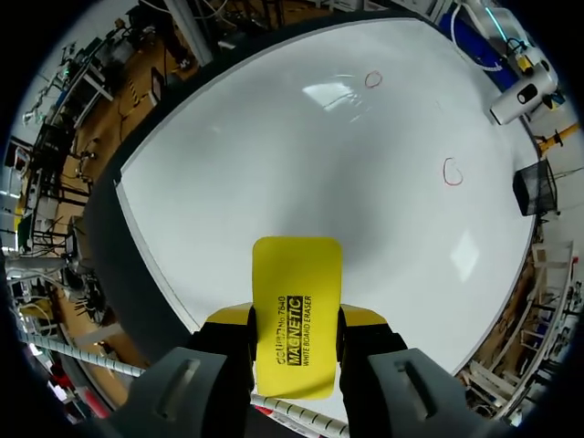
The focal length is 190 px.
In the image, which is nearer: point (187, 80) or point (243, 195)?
point (243, 195)

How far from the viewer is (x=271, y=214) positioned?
0.595ft

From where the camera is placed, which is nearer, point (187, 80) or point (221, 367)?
point (221, 367)

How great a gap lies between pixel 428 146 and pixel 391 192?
0.299 ft

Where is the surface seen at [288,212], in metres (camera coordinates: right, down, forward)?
(-0.007, -0.010, 0.181)

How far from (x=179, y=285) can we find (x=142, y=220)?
98 millimetres

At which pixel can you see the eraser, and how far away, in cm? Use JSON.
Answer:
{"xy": [297, 284], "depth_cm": 9.1}

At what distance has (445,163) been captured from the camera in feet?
0.592

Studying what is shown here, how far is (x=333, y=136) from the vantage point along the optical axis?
0.614ft

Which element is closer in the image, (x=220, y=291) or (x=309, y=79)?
(x=220, y=291)

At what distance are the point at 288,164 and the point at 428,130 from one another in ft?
0.621

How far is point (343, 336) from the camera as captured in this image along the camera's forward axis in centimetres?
7.6

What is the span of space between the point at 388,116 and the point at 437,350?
30.6 centimetres

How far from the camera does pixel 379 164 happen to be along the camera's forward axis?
18.3 centimetres

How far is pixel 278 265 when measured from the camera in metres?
0.093

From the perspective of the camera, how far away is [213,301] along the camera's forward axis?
0.175 meters

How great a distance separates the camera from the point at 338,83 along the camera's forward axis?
7.68 inches

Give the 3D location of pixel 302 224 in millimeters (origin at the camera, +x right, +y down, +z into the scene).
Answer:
(5, 1, 179)
